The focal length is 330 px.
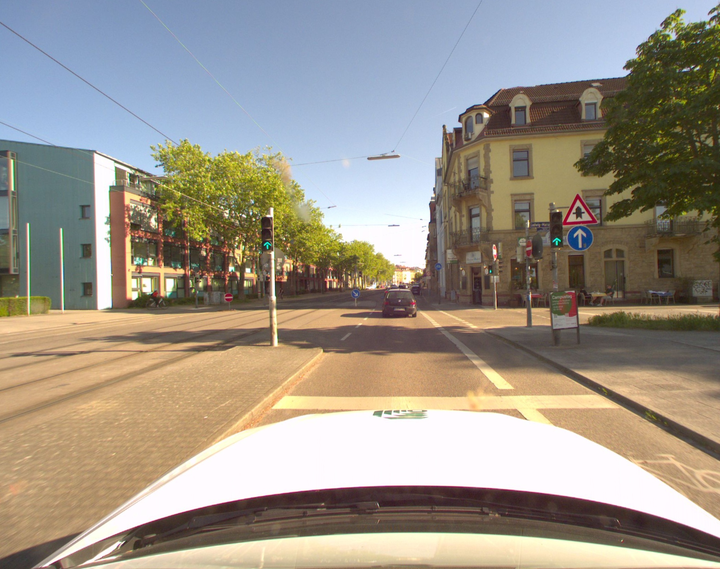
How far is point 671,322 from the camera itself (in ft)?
28.7

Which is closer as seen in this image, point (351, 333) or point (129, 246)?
point (351, 333)

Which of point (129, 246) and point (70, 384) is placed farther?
point (129, 246)

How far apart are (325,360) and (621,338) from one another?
23.4ft

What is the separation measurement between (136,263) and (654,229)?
41413 mm

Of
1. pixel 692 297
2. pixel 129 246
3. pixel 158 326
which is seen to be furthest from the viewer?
pixel 129 246

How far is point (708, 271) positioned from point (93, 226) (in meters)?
45.9

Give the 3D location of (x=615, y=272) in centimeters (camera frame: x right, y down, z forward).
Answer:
(1694, -77, 2020)

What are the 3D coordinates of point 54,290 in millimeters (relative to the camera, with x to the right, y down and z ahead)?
(-25423, 477, 31131)

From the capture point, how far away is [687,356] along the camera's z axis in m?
5.51

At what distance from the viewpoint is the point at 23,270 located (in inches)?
1244

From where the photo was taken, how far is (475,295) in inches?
931

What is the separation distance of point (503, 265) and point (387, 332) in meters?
14.2

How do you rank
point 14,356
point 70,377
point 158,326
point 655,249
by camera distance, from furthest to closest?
point 655,249 → point 158,326 → point 14,356 → point 70,377

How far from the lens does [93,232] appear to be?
100.0ft

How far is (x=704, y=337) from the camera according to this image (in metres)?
6.90

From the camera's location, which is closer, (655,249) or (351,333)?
(351,333)

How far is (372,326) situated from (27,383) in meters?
8.90

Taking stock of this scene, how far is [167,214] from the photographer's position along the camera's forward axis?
103 ft

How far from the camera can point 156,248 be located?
115ft

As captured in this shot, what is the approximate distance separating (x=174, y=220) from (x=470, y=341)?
32035 mm

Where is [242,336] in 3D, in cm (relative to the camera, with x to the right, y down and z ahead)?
(-352, 160, 1076)

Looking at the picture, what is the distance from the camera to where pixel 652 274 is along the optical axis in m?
19.5
